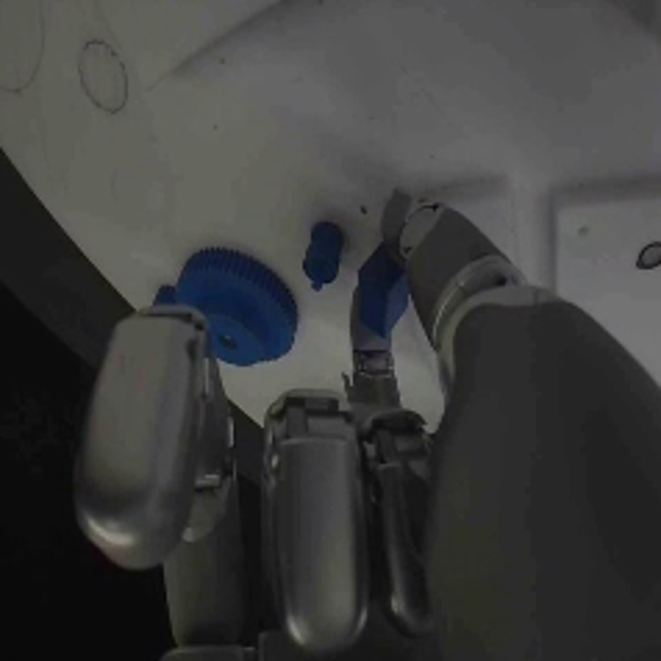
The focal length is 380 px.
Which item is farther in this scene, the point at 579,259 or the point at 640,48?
the point at 579,259

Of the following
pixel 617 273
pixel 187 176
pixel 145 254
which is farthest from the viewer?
pixel 145 254

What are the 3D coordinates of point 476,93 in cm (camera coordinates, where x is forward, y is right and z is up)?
(9.8, 4.0, 5.8)

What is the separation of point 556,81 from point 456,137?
35mm

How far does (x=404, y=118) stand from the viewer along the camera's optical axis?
0.363 feet

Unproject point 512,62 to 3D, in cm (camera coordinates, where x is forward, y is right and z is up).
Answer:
(8.9, 4.7, 6.4)

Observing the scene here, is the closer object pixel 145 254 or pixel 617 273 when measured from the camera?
pixel 617 273

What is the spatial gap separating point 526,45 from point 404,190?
0.189ft

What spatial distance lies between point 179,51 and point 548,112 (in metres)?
0.111

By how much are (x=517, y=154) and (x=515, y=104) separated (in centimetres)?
1.5

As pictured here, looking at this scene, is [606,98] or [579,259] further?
[579,259]

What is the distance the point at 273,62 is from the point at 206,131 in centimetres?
3.5

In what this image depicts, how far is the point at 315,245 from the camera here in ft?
0.472

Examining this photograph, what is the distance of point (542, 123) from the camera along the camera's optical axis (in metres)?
0.097

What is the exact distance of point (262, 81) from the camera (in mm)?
113

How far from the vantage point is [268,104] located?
118 mm

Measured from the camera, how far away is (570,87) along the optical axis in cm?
8.6

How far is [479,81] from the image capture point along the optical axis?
9.6 cm

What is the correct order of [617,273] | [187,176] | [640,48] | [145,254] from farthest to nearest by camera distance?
[145,254] > [187,176] > [617,273] > [640,48]

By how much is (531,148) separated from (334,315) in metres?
0.112

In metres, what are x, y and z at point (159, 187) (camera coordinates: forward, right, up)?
(0.152, -0.074, 0.048)

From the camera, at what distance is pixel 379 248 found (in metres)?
0.141

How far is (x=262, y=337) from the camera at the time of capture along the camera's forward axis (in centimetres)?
18.0
